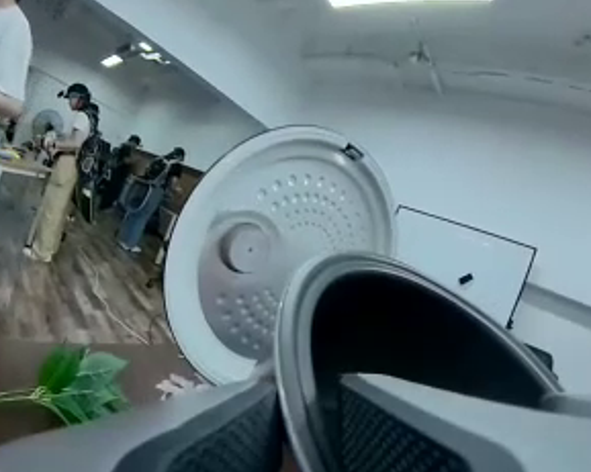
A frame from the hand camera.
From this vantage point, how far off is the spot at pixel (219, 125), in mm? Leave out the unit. 4244
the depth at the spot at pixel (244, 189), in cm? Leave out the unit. 24.5
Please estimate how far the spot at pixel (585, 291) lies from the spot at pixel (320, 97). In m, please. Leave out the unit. 3.333
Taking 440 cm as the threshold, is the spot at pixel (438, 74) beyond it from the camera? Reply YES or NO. NO.
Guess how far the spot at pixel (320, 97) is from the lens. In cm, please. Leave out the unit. 350.8
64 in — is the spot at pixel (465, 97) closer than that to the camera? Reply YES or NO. NO.
